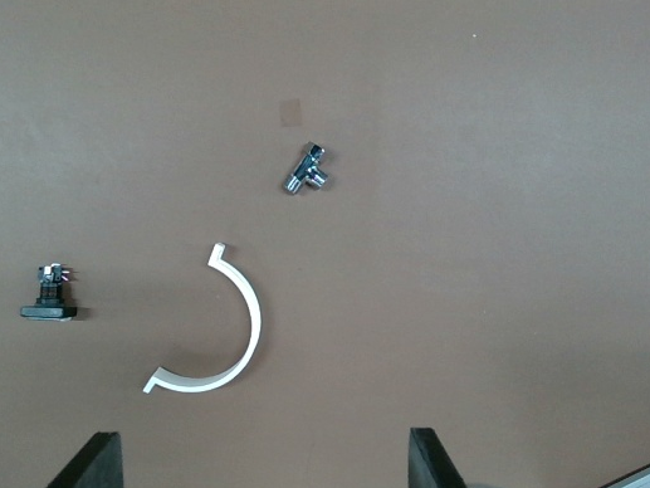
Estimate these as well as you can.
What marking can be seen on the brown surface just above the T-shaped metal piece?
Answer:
There is a small, faint tan square patch on the surface.
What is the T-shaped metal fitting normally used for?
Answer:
Joining pipes or hoses
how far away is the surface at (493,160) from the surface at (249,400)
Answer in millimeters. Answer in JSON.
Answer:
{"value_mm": 392}
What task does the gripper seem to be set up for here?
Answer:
Picking up small parts
